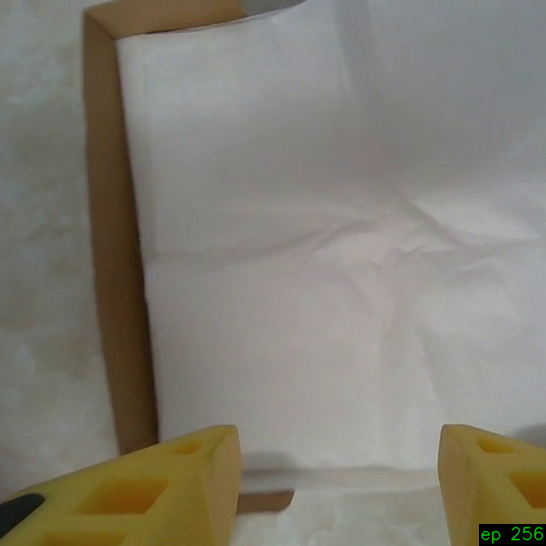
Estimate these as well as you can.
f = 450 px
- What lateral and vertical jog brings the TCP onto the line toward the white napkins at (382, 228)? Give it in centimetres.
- 1.8 centimeters right / 1.2 centimeters up
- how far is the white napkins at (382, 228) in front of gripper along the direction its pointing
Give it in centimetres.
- 10.3 centimeters
